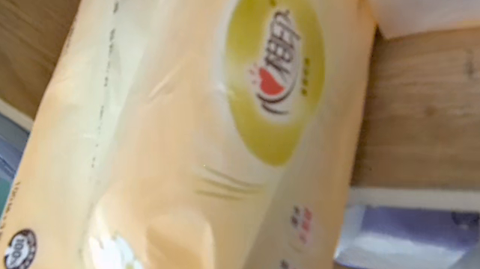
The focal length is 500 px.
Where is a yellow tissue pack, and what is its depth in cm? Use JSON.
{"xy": [168, 232], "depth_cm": 9.0}
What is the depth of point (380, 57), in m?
0.138
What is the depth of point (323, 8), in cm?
11.4
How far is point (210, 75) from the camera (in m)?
0.099
